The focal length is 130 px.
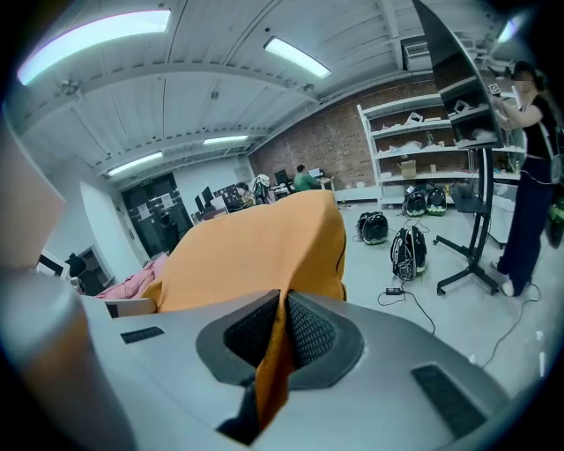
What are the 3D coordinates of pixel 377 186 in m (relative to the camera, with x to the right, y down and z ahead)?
(1.754, -0.732, 2.148)

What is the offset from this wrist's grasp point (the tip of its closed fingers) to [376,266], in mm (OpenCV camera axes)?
(934, 358, 1039)

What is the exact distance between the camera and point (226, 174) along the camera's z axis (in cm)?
451.0

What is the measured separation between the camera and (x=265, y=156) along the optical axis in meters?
4.450

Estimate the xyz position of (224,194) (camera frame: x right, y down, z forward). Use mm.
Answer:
(-791, -414, 1662)

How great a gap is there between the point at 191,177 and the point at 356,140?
482.0 cm

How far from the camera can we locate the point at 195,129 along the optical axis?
2.350 meters

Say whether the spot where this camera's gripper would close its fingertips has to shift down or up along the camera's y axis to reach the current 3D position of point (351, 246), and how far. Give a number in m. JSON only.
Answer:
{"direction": "down", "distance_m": 0.218}

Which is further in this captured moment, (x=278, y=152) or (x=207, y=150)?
(x=278, y=152)

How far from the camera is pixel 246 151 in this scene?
4.848 meters

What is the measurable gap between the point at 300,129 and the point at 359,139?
5.277 ft

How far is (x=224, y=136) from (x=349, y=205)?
3629mm

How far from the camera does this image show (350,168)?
2.860 metres

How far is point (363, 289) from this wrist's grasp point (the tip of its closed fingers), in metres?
1.226

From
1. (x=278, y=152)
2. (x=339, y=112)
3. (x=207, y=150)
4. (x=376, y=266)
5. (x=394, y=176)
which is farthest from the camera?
(x=278, y=152)

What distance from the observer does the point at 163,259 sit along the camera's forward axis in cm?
55.9

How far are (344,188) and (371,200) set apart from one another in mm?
743

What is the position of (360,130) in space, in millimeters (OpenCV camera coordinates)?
(1680, -2066, 2314)

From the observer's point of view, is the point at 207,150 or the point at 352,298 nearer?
the point at 352,298

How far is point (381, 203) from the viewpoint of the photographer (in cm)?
228.1

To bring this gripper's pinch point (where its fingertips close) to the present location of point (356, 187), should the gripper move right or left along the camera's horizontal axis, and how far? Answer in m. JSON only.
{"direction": "right", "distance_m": 1.771}

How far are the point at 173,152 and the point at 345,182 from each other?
15.344 ft

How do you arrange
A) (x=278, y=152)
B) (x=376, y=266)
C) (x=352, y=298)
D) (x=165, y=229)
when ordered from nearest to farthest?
1. (x=352, y=298)
2. (x=376, y=266)
3. (x=165, y=229)
4. (x=278, y=152)

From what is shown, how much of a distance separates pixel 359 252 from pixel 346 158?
7.956 feet

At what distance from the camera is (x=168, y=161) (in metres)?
2.881

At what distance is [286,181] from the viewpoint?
10.145 ft

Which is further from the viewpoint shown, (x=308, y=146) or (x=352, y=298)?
(x=308, y=146)
